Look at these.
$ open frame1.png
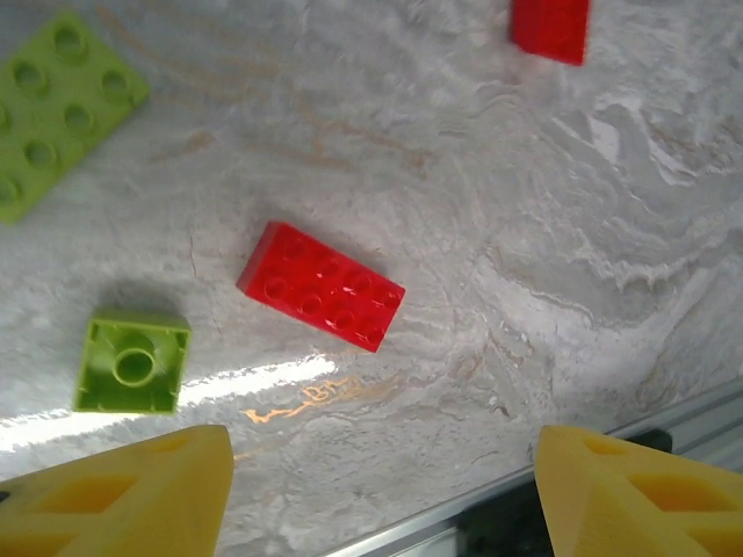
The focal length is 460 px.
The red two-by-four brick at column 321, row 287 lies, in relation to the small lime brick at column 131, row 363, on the right side of it in the image.
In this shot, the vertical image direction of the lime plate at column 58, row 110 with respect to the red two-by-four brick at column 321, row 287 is up.
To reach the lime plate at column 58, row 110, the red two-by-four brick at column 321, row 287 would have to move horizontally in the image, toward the left.
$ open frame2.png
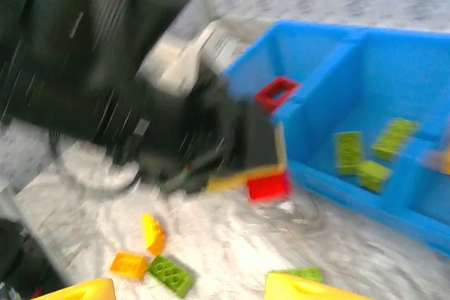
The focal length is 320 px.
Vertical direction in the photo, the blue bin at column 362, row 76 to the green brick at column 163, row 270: down.
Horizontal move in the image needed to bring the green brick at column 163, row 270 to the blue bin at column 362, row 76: right.
